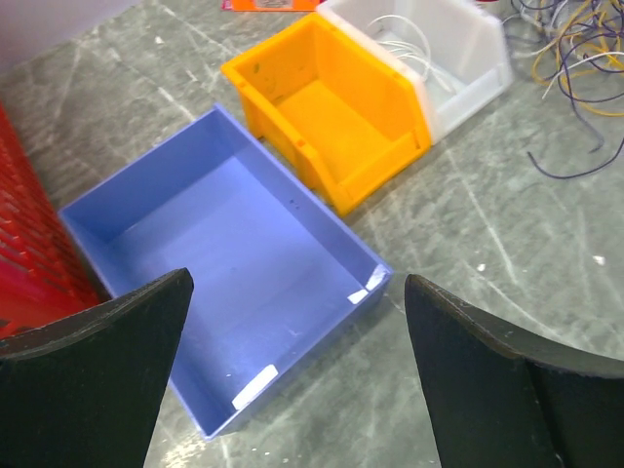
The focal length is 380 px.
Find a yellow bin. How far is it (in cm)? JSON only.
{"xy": [336, 111], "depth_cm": 43.1}
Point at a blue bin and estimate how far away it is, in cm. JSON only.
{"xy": [209, 205], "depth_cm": 38.8}
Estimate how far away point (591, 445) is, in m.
0.06
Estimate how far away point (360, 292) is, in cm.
34.2
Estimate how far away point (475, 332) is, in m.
0.09
